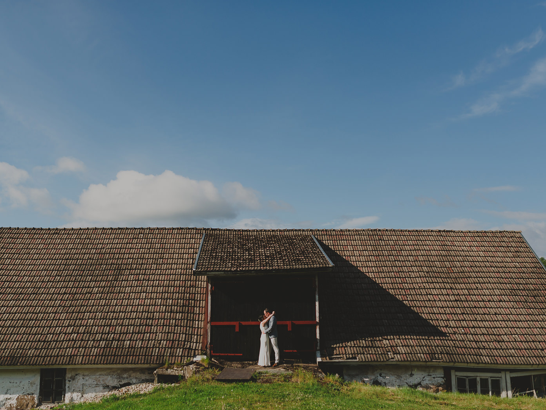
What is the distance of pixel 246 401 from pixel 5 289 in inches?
433

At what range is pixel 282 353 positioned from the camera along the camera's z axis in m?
13.5

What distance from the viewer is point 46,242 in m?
17.6

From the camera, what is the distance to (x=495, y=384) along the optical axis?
1439cm

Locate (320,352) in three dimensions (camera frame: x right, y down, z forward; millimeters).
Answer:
(1505, 4682, 13529)

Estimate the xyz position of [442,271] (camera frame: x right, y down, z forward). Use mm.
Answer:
(6663, 2626, 17144)

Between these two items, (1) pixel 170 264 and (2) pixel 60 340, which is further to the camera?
(1) pixel 170 264

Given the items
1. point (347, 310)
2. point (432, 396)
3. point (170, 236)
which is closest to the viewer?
point (432, 396)

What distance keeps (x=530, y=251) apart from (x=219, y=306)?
13.7m

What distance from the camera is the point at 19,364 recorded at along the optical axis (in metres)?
13.0

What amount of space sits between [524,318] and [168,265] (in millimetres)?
13137

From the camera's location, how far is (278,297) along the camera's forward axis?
1385cm

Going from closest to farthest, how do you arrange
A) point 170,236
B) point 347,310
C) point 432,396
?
point 432,396 → point 347,310 → point 170,236

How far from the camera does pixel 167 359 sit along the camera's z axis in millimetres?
13262

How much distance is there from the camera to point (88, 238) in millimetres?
17939

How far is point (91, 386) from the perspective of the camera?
1342cm

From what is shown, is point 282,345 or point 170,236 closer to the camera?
point 282,345

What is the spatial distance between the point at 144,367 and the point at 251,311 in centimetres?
389

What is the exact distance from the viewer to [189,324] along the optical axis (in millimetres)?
14431

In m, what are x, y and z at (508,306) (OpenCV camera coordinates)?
(8.58, 3.70, 15.92)

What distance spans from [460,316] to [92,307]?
13.1 m

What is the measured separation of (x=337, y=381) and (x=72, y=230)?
13.0 m

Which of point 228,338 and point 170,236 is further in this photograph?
point 170,236
